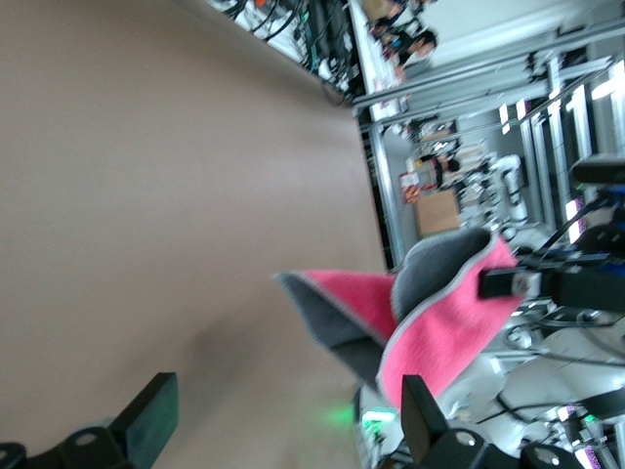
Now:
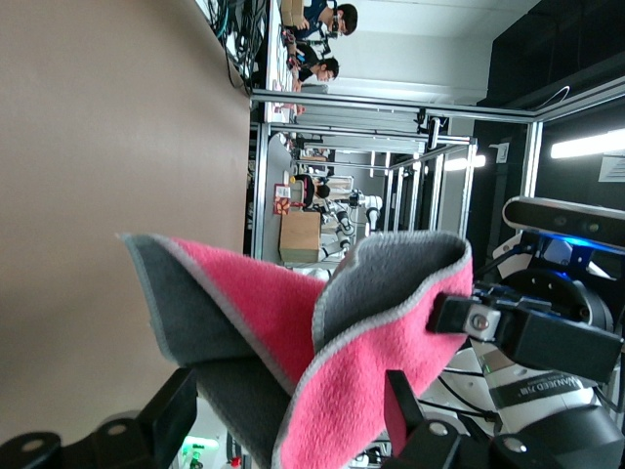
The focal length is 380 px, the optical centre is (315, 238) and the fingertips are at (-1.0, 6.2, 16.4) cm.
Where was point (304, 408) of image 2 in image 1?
[395, 362]
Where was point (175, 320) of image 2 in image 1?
[316, 320]
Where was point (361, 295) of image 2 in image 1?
[423, 283]
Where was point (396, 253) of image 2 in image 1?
[443, 249]
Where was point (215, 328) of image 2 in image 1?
[340, 321]
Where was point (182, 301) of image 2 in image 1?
[317, 308]
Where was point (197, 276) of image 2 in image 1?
[319, 292]
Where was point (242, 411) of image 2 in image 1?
[370, 371]
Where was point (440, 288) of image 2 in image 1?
[481, 267]
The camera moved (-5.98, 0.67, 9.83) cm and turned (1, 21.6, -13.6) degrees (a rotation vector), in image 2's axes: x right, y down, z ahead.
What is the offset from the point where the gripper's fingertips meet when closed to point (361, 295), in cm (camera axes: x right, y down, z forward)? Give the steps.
Match in image 1: (423, 283)
Lens distortion: small
Corrected for the turn = (423, 283) rotated by (-1, -21.6, 13.6) degrees = (264, 295)
Shift in x = 264 - 361 = -97 px
Pixels from centre = 264 - 315 = -51 px
Depth = (focal length × move right - pixels from centre × move ahead) / shift = (380 × (-5.98) - (-51) × 9.83) / (-97) = (-2272.4 - (-501.33)) / (-97) = -1771.07 / (-97) = 18.3 cm
Right of the camera = (x - centre x) × depth / focal length = (361 - 315) × 18.3 / 380 = 2.2 cm
Down from the camera = (y - centre y) × depth / focal length = (295 - 238) × 18.3 / 380 = 2.7 cm
Offset = (right, down, depth) - fingertips = (2.2, 2.7, 18.3) - (-1.0, 6.2, 16.4) = (3.2, -3.5, 1.9) cm
Between the fingers? no
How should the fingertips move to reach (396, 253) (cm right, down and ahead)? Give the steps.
Match in image 1: (443, 249)
Lens distortion: small
Corrected for the turn = (443, 249) rotated by (-1, -21.6, 13.6) degrees = (290, 267)
Shift in x = 290 - 396 = -106 px
Pixels from centre = 290 - 315 = -25 px
Depth = (focal length × move right - pixels from centre × move ahead) / shift = (380 × (-5.98) - (-25) × 9.83) / (-106) = (-2272.4 - (-245.75)) / (-106) = -2026.65 / (-106) = 19.1 cm
Right of the camera = (x - centre x) × depth / focal length = (396 - 315) × 19.1 / 380 = 4.1 cm
Down from the camera = (y - centre y) × depth / focal length = (253 - 238) × 19.1 / 380 = 0.8 cm
Offset = (right, down, depth) - fingertips = (4.1, 0.8, 19.1) - (-1.0, 6.2, 16.4) = (5.1, -5.4, 2.7) cm
Between the fingers? no
